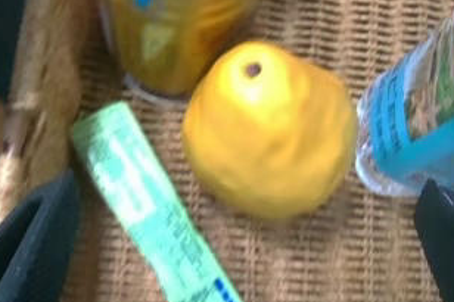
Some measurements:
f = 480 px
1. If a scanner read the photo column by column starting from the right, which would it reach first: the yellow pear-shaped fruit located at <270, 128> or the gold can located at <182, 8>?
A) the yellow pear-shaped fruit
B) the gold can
A
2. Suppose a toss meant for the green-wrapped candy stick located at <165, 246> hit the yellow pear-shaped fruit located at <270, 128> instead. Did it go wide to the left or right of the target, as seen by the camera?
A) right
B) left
A
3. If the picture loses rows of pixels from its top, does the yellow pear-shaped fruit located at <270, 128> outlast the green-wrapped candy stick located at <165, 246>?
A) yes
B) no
B
